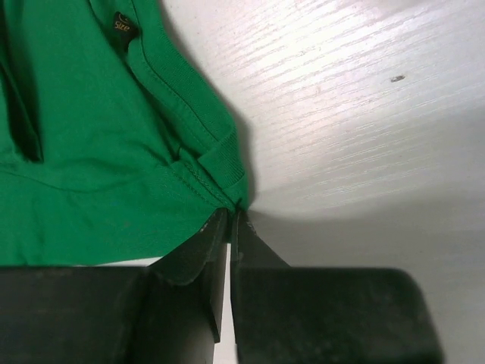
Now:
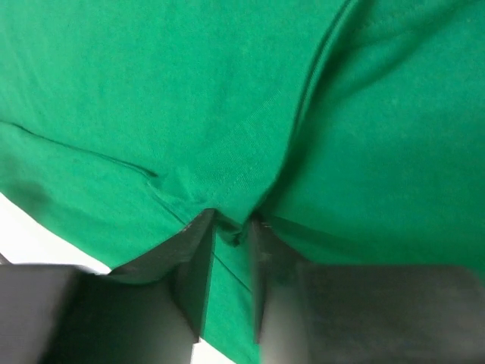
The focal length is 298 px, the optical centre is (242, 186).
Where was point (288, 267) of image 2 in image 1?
on the gripper
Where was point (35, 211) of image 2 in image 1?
out of view
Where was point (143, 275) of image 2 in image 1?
on the gripper
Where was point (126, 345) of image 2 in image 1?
on the gripper
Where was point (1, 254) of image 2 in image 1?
out of view
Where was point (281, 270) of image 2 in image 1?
on the gripper
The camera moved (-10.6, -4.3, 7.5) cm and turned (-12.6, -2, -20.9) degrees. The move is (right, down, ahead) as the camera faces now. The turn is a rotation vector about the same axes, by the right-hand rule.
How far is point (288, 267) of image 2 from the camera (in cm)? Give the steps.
In image 1: it moves with the camera, so can't triangulate
Depth ~ 7.9 cm
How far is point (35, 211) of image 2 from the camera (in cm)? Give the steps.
In image 1: out of view, so can't triangulate
Depth ~ 33.9 cm
